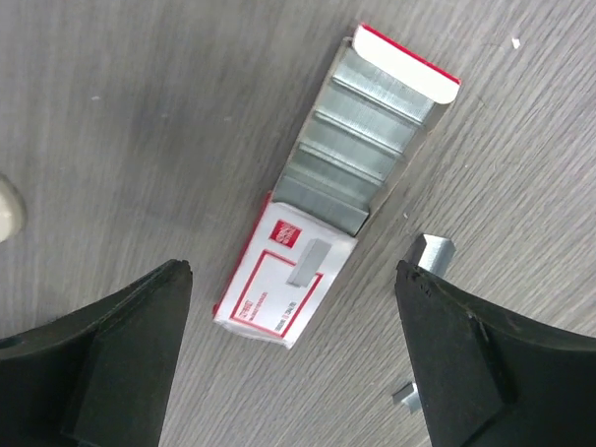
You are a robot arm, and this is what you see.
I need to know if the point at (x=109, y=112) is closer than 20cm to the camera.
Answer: yep
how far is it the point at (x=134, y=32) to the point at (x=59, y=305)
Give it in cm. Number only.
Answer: 14.2
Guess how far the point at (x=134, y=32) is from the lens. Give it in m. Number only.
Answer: 0.129
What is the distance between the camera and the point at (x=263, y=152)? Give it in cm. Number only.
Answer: 14.8
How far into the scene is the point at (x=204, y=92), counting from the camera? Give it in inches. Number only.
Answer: 5.4
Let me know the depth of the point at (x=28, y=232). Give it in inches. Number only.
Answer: 6.9
